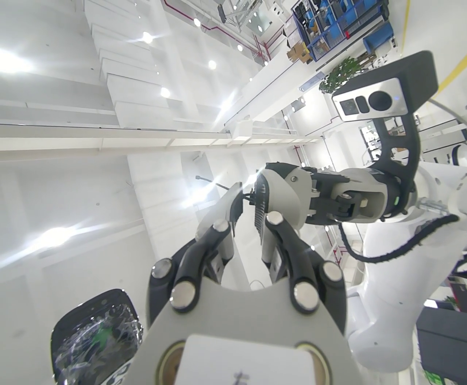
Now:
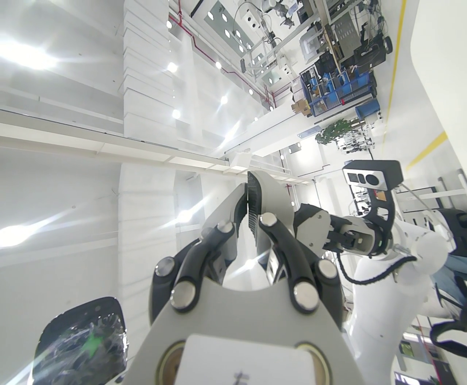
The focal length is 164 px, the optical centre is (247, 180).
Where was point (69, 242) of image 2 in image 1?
[104, 235]
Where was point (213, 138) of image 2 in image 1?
[209, 111]
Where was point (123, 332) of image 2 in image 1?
[134, 319]
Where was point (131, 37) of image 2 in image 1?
[93, 9]
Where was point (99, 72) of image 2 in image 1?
[73, 62]
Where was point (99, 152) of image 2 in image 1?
[102, 149]
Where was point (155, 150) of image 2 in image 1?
[154, 136]
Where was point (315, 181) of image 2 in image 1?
[324, 136]
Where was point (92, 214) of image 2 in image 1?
[115, 207]
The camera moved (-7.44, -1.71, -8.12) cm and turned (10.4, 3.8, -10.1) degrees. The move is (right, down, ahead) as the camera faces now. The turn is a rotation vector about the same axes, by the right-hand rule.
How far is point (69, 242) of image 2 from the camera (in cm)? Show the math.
Same point in image 1: (104, 235)
Lens distortion: small
Without the rotation = (104, 235) rotated by (-10.4, -3.8, 10.1) degrees = (61, 244)
Parallax in x = 61 - 69 = -8 px, too small to triangulate
Depth by eye: about 326.5 cm
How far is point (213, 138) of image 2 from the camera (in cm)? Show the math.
Same point in image 1: (209, 111)
Lens distortion: small
Without the rotation = (209, 111) rotated by (-10.4, -3.8, 10.1) degrees = (210, 137)
Parallax in x = 210 - 213 = -3 px, too small to triangulate
Depth by eye: about 583.2 cm
